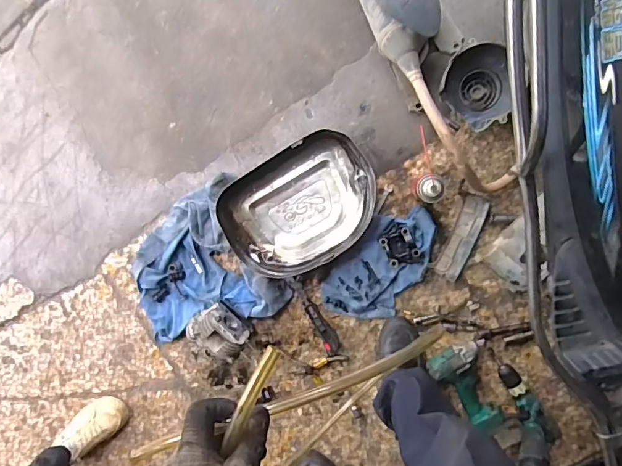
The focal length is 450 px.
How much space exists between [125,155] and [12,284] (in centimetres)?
48.9

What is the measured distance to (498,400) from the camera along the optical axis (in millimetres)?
1103

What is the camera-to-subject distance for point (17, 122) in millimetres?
1295

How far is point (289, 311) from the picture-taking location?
3.707 ft

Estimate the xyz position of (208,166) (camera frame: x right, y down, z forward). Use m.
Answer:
(-0.260, -0.168, 1.136)

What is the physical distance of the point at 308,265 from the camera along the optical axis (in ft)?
3.451

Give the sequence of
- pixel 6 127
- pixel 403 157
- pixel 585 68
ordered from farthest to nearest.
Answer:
pixel 6 127 → pixel 403 157 → pixel 585 68

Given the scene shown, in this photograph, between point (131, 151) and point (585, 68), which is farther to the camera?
point (131, 151)

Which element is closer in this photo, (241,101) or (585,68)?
(585,68)

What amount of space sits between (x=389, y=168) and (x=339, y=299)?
34.4 cm

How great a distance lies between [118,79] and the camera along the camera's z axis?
48.23 inches

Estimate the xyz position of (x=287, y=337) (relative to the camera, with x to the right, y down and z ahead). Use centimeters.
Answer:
(-5.9, 26.8, 114.9)

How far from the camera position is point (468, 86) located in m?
1.025

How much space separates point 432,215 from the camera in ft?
3.559

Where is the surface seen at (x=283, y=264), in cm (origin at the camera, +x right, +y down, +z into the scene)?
(-6.4, 7.4, 104.5)

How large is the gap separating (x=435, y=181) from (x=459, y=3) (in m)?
0.483

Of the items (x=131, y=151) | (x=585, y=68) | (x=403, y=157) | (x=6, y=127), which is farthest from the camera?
(x=6, y=127)

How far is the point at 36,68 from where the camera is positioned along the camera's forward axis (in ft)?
4.302

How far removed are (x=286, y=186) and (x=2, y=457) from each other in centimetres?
114.2

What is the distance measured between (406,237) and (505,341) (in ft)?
1.199

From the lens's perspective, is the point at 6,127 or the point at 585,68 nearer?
the point at 585,68

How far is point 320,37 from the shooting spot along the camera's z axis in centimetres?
109.1

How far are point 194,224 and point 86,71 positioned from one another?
572 millimetres
